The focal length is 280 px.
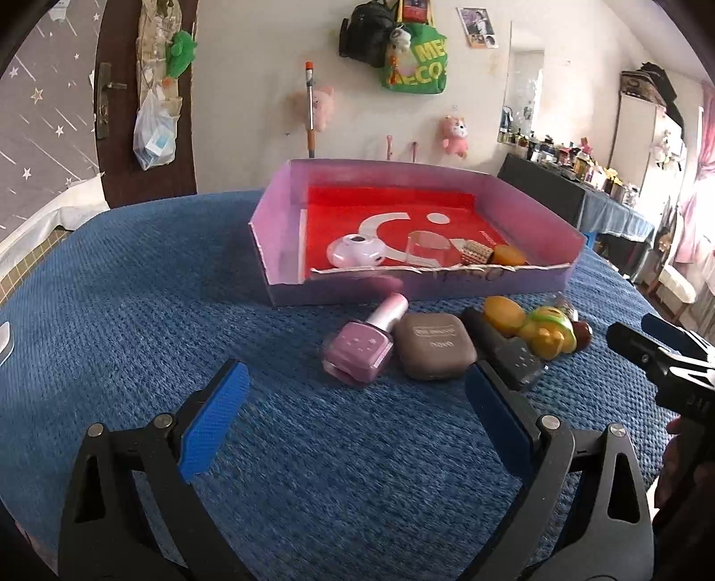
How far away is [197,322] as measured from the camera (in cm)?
18.0

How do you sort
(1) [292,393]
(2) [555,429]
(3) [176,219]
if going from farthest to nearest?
(3) [176,219]
(1) [292,393]
(2) [555,429]

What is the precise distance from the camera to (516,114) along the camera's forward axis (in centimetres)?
123.9

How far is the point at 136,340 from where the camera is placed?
15.5 cm

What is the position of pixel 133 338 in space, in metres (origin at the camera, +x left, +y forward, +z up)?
(0.167, 0.156, -0.040)

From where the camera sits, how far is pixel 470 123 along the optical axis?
4.166 ft

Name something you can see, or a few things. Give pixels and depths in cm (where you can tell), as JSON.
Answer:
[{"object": "yellow-green toy", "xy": [548, 333], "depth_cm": 15.4}, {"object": "pink round case", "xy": [355, 250], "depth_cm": 22.7}, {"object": "brown compact case", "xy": [434, 351], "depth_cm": 15.5}, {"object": "pink nail polish bottle", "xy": [362, 353], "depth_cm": 15.0}, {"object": "clear cup", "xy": [427, 248]}, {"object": "purple box", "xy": [554, 282], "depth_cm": 23.0}]

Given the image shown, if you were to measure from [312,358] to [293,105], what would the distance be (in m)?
1.37

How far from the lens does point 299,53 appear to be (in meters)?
0.96

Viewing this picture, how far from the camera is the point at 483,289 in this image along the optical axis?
217mm

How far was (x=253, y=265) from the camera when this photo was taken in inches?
9.66

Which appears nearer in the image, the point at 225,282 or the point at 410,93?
the point at 225,282

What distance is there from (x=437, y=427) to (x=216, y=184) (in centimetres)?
156.1

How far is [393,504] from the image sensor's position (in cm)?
9.7

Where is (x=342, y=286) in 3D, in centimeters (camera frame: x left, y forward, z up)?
(0.8, 19.0, -0.1)

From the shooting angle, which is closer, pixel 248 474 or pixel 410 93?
pixel 248 474

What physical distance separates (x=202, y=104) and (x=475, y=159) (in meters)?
1.55

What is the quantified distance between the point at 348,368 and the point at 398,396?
3.4 centimetres
